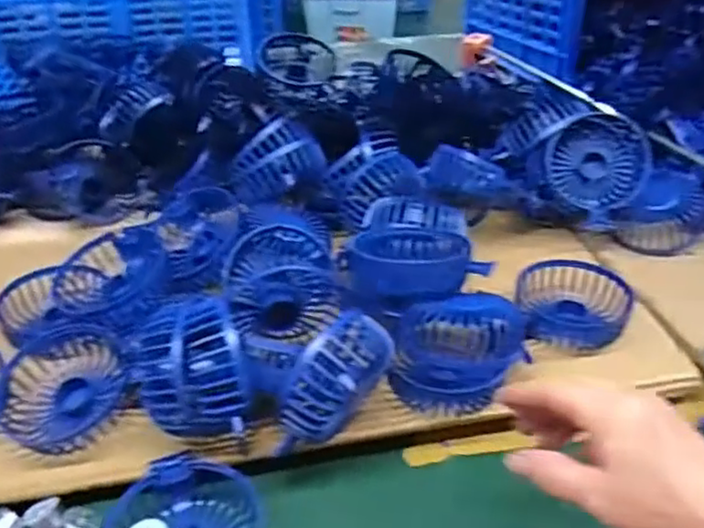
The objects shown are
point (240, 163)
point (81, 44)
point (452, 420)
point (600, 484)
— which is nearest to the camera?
point (600, 484)

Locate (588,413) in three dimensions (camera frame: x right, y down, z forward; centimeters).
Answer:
(11.2, 7.1, 31.5)

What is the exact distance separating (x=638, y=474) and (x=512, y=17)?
902 millimetres

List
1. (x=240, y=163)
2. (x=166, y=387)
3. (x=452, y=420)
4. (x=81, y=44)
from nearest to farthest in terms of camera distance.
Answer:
(x=166, y=387)
(x=452, y=420)
(x=240, y=163)
(x=81, y=44)

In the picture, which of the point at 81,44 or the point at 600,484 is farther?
the point at 81,44

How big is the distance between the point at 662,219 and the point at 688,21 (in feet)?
1.10

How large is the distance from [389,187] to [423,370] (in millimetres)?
201

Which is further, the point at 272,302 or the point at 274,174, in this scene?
the point at 274,174

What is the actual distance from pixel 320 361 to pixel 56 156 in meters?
0.49

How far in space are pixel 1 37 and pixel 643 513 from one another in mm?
1208

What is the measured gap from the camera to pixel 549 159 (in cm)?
62.6

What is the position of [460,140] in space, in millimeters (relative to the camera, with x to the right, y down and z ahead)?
(126, -144, 777)

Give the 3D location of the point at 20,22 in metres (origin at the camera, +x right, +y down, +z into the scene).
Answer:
(-0.561, -0.409, 1.128)

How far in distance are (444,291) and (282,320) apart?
11.9 cm

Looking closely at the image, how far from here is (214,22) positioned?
118.3cm

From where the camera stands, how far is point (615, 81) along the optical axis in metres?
0.79

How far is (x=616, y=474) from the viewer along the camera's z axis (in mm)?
293

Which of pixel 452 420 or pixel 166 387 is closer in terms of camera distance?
pixel 166 387

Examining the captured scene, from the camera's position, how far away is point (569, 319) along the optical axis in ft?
1.73

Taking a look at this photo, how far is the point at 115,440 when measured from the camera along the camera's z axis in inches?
17.58

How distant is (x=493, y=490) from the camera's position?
44.2 centimetres

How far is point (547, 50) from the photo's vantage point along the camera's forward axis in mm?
920

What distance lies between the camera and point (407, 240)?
1.742 feet
